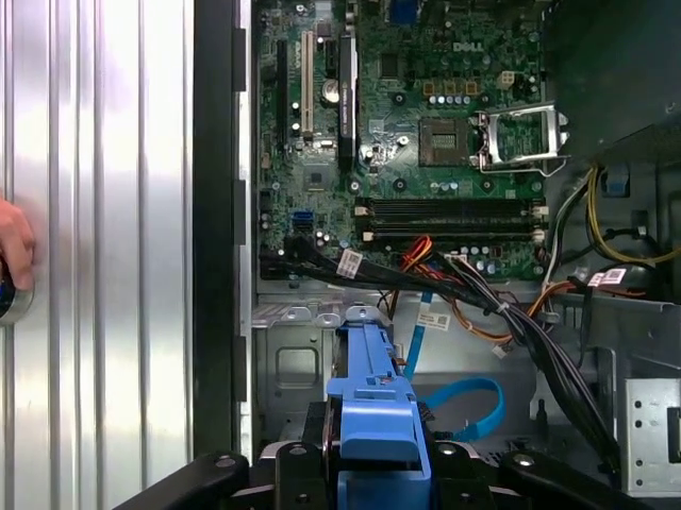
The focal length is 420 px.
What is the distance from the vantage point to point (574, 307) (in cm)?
31.4

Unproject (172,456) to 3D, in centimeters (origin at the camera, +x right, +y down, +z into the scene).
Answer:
(-14.7, 17.6, 37.4)

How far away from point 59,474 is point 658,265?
0.551m

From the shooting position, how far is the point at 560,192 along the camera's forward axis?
37.4cm

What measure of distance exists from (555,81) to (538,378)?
9.79 inches

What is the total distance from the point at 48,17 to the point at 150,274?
252 mm

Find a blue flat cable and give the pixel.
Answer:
(499,405)

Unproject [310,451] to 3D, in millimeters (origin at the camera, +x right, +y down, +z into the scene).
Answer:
(-7, 50, 109)

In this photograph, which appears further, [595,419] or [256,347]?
[256,347]

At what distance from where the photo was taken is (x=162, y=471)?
1.227 ft

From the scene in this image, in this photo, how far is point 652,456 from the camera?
21.5 cm

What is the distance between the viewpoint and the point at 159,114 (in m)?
0.378

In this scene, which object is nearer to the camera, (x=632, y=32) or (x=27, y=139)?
(x=632, y=32)

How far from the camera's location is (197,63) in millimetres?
201

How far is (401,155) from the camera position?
363 mm

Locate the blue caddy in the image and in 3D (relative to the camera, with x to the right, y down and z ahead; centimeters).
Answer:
[372,394], at (1.0, 4.0, 12.4)

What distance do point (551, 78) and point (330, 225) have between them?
231 mm

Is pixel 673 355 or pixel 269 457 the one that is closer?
pixel 269 457

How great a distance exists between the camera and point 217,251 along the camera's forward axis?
7.90 inches
